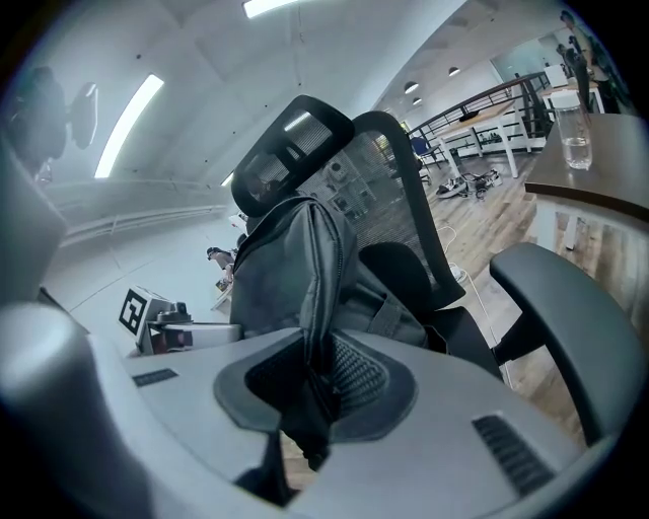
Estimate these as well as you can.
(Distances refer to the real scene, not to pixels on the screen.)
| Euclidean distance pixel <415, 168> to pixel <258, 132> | 505 centimetres. |
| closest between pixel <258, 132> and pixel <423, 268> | Pixel <423, 268>. |
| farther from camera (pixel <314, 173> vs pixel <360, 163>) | Pixel <314, 173>. |
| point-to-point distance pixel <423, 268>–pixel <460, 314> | 21 centimetres. |
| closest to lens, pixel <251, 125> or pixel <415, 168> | Pixel <415, 168>. |
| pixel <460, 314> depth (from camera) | 35 centimetres. |
